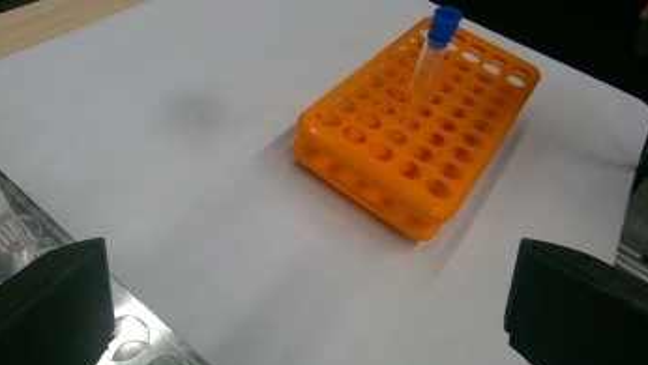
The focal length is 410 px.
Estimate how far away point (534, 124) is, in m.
0.412
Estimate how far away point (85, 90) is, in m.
0.339
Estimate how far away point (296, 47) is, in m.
0.423
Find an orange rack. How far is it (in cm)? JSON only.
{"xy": [401, 156], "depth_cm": 28.1}
